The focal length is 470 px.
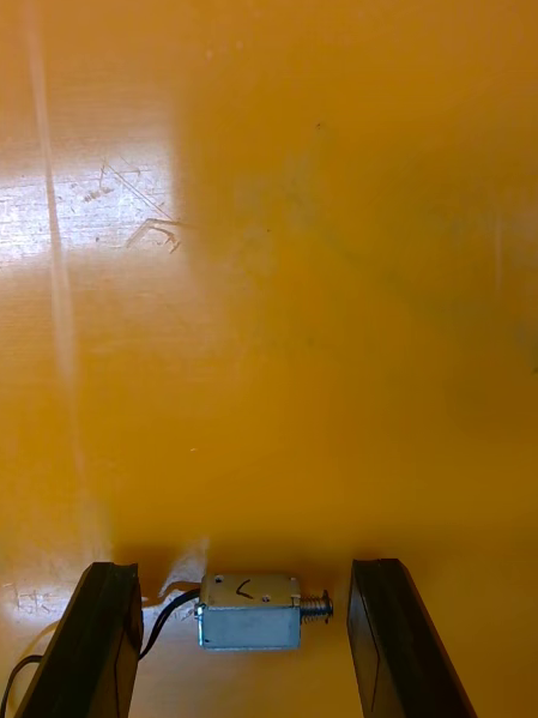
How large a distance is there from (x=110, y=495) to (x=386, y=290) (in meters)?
0.072

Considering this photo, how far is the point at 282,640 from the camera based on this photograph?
9.6 centimetres

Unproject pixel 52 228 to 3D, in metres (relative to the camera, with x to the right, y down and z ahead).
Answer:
(-0.042, -0.026, 0.090)

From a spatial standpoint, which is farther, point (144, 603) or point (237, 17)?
point (144, 603)

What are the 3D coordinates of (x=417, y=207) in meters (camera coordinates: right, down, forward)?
(0.028, -0.029, 0.090)

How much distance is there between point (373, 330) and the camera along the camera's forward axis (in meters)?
0.094

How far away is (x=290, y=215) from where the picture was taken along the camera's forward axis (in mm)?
90

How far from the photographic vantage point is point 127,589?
0.295ft

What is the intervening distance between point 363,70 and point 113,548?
0.359 ft

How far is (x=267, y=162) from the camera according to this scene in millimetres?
88

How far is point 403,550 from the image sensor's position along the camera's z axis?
104 mm

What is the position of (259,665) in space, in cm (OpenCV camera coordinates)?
(-0.2, 7.2, 11.0)

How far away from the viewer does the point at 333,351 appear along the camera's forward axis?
0.095 metres

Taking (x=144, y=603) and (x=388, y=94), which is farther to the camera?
(x=144, y=603)

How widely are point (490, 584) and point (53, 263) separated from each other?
11.6 cm

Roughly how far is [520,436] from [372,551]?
0.040 metres

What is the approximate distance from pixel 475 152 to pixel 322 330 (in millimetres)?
43

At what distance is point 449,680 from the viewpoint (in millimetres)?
71

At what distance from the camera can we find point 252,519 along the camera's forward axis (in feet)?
0.336

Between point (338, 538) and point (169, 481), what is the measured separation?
3.9 centimetres
